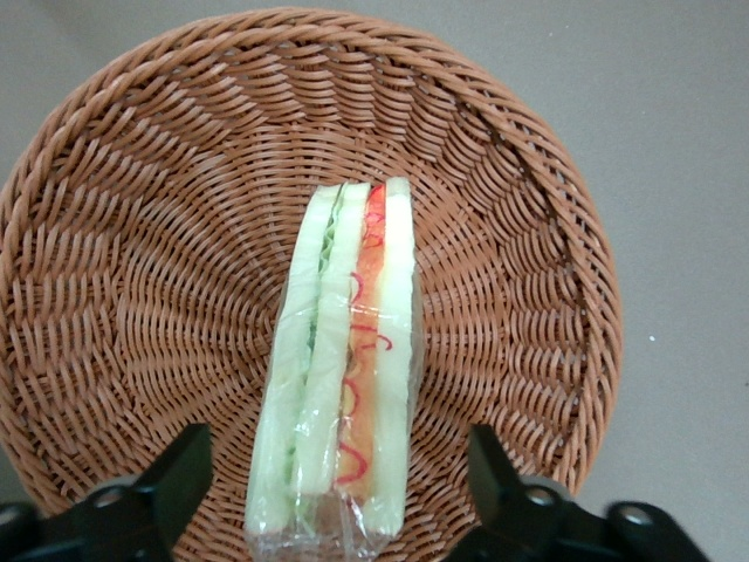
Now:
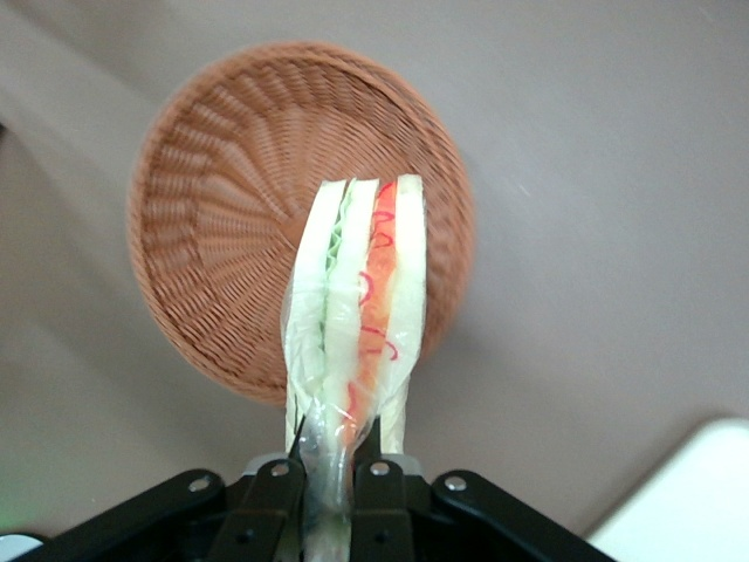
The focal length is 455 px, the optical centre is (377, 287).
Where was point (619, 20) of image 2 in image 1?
out of view
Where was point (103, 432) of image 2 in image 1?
out of view
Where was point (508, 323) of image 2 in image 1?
hidden
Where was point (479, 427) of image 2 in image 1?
out of view
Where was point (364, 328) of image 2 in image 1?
moved
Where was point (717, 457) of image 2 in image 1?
out of view
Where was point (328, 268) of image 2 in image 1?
moved
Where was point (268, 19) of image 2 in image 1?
out of view
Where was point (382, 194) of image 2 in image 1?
moved
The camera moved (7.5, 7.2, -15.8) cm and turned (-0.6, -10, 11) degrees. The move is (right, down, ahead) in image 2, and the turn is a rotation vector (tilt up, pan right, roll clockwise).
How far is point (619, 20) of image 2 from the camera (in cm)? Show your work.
In image 1: out of view, so can't triangulate
Depth by eye ≈ 35.3 cm
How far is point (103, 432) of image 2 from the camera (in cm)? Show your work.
In image 1: out of view, so can't triangulate
Depth by eye ≈ 49.3 cm
